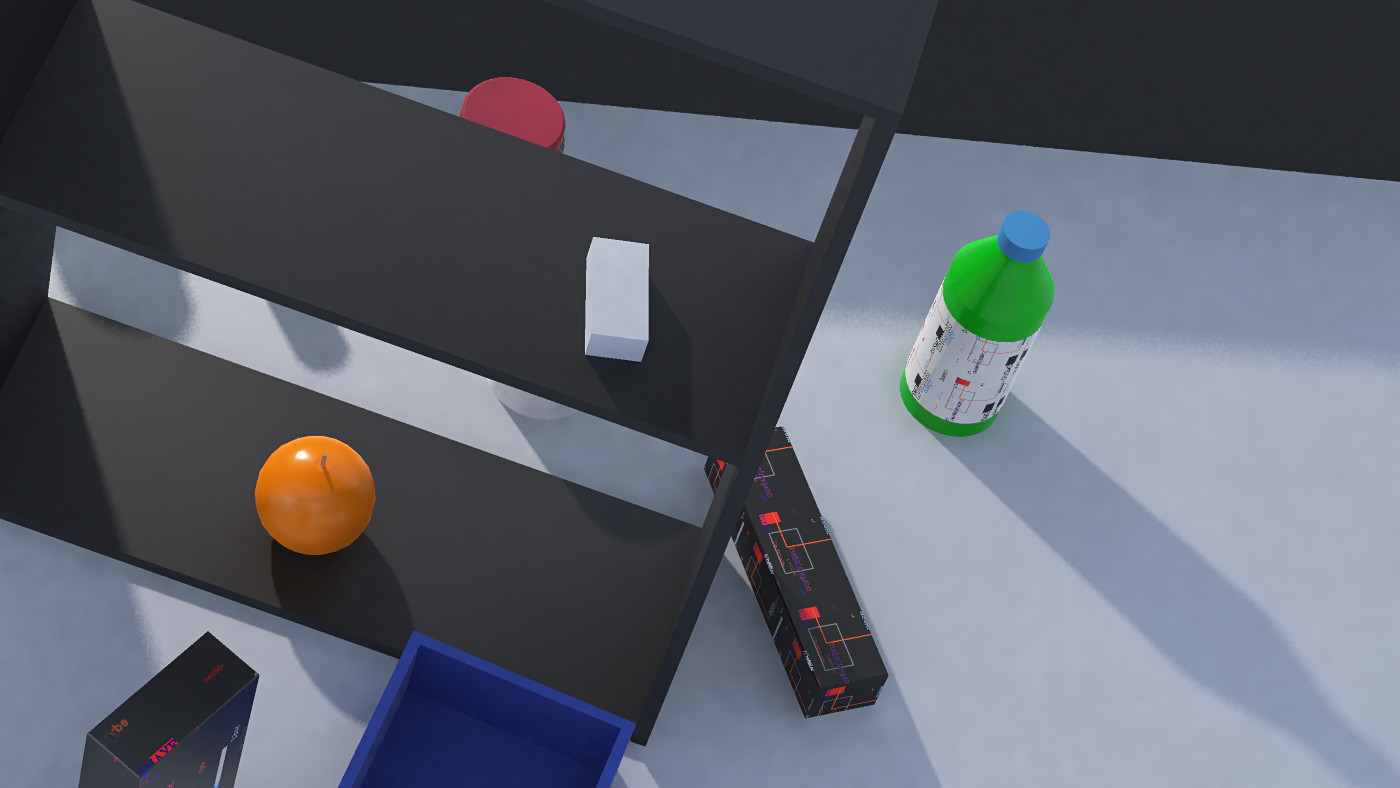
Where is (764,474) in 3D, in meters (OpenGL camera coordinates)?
(0.040, -0.050, -2.219)

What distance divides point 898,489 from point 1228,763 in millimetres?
268

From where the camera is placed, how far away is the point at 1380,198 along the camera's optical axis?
252.0cm

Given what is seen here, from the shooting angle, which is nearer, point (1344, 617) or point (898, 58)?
point (898, 58)

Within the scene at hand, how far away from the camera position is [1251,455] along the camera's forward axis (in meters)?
2.359

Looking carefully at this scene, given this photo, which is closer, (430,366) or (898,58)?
(898,58)

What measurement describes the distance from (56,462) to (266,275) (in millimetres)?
309

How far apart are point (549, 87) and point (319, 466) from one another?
20.77 inches

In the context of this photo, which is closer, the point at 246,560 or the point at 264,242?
the point at 264,242

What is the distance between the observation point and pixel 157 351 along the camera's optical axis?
2.206 meters

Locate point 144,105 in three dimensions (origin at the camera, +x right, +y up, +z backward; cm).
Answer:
(-30.0, 15.6, -194.5)

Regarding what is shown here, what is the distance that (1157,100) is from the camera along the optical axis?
2601 mm

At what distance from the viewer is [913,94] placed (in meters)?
2.579

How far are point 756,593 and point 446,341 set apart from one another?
15.02 inches

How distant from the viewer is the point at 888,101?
1671 mm

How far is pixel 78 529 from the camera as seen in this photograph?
2.120 metres

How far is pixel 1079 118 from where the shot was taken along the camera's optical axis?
2612 mm
